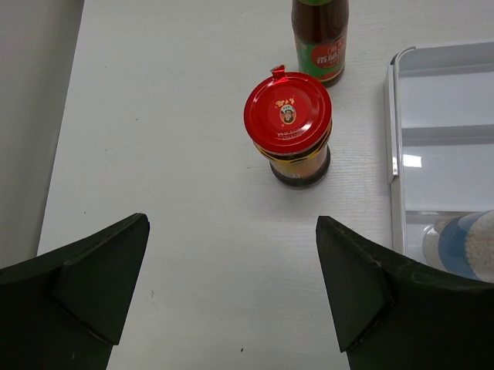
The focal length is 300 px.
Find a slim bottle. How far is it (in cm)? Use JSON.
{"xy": [319, 21], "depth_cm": 26.5}
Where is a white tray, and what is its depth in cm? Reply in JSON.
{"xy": [440, 86], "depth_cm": 32.0}
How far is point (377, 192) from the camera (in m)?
0.32
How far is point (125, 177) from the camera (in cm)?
41.4
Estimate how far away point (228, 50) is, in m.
0.41
